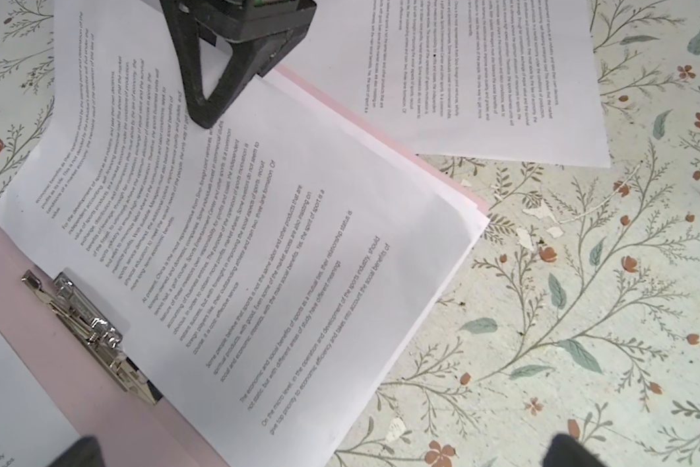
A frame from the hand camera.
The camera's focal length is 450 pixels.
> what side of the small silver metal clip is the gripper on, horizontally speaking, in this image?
Right
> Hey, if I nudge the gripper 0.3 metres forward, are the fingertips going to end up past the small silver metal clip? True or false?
True
